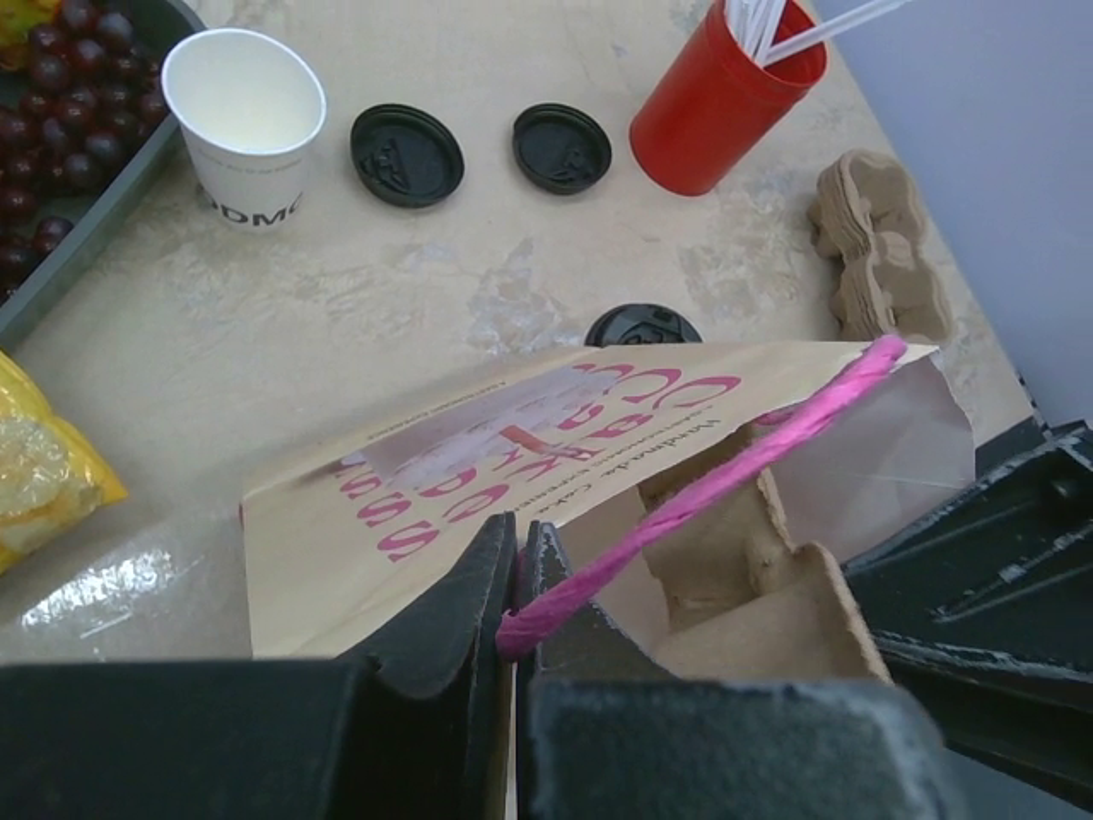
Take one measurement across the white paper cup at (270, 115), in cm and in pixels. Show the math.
Physical size ≈ 8.6 cm
Opposite edges: (188, 150), (322, 94)
Apparent size = √((322 − 188)² + (150 − 94)²) = 145 px
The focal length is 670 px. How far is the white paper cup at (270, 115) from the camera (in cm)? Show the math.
Distance from the camera = focal length × physical size ÷ apparent size = 670 × 8.6 ÷ 145 = 39.7 cm
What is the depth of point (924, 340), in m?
0.615
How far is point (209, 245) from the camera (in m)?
0.467
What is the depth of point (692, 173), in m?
0.626
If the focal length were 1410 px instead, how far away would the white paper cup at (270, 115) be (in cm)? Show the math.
Distance from the camera = focal length × physical size ÷ apparent size = 1410 × 8.6 ÷ 145 = 83.6 cm
